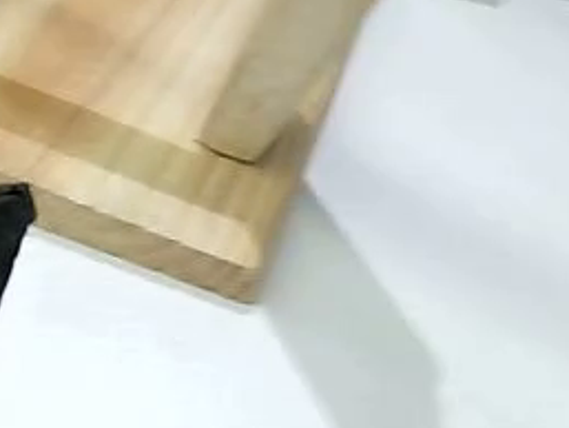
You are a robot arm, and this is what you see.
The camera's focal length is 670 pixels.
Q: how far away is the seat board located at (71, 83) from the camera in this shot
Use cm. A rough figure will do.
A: Approximately 22 centimetres.
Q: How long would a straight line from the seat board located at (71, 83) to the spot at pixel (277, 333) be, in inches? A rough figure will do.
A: Roughly 4 inches.
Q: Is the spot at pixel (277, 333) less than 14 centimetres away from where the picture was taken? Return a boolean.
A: false
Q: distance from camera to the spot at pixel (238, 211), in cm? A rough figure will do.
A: That's 20 centimetres.
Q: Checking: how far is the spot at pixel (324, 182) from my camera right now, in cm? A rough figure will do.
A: Depth: 24 centimetres.
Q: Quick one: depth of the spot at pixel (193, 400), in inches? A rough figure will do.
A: That's 8 inches.
